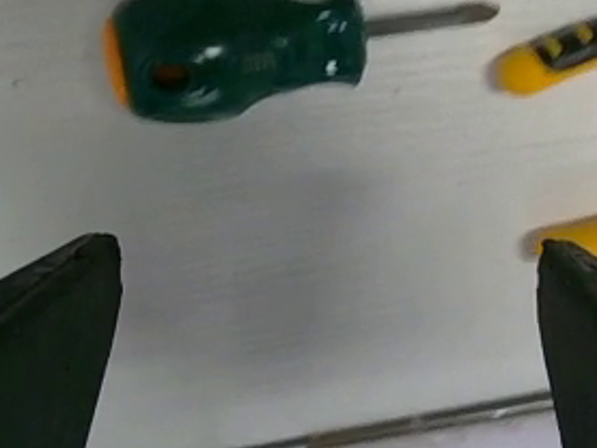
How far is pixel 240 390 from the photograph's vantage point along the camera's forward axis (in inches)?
10.81

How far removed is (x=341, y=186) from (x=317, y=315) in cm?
4.5

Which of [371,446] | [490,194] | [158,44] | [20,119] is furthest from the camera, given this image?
[371,446]

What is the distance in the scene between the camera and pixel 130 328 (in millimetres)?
258

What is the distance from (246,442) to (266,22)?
0.493 feet

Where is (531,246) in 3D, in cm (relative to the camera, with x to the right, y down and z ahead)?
(7.2, 0.7, 25.9)

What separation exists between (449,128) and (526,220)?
4.2cm

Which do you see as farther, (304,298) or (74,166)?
(304,298)

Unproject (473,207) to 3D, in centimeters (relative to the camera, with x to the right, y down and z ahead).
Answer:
(5.2, -0.5, 25.0)

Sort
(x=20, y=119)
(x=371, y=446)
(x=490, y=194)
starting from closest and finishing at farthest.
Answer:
(x=20, y=119) → (x=490, y=194) → (x=371, y=446)

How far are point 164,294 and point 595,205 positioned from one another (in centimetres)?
13.3

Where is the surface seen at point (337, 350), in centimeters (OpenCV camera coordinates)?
(1.3, 3.9, 27.0)

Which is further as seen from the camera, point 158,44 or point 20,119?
point 20,119

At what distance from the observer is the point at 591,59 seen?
217 mm

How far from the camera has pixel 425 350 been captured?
27.4cm

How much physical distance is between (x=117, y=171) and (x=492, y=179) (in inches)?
4.21

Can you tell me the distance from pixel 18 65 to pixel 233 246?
0.077m

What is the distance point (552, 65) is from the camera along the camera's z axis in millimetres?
216

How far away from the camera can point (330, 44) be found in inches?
7.71

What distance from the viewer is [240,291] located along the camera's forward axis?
0.841ft

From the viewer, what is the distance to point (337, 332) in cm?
26.7

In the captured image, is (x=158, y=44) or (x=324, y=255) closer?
(x=158, y=44)

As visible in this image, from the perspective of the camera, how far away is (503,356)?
0.916ft
